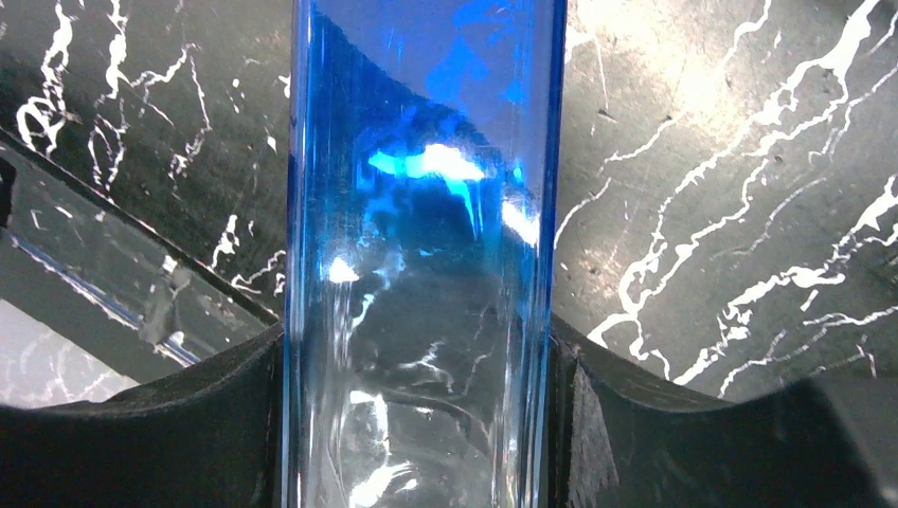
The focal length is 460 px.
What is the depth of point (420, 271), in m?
0.102
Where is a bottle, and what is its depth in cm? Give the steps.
Location: (425, 92)
Edge pixels: (288, 249), (551, 258)
Apparent span = sqrt((551 - 288)^2 + (258 - 249)^2) = 263 px
Physical span: about 5.9 cm
Depth = focal length * physical span / apparent span = 460 * 5.9 / 263 = 10.3 cm
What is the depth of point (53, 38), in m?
0.252
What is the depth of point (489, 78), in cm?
9.9
